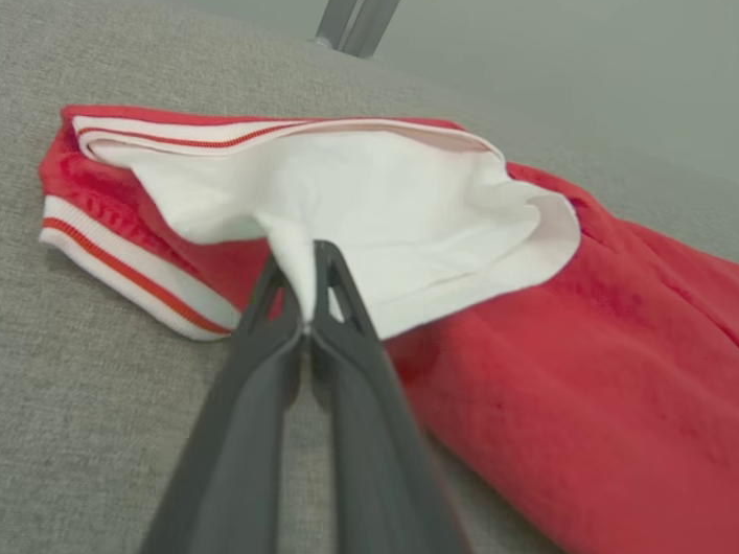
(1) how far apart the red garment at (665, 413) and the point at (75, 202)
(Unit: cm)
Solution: 19.6 cm.
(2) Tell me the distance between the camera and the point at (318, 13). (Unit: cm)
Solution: 57.5 cm.
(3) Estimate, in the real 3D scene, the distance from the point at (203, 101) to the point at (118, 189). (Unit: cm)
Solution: 8.1 cm.
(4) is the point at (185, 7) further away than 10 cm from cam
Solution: Yes.
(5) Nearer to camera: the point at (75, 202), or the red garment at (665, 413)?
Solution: The point at (75, 202).
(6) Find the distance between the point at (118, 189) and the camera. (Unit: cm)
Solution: 14.4 cm.
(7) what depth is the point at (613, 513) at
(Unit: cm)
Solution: 14.4 cm.
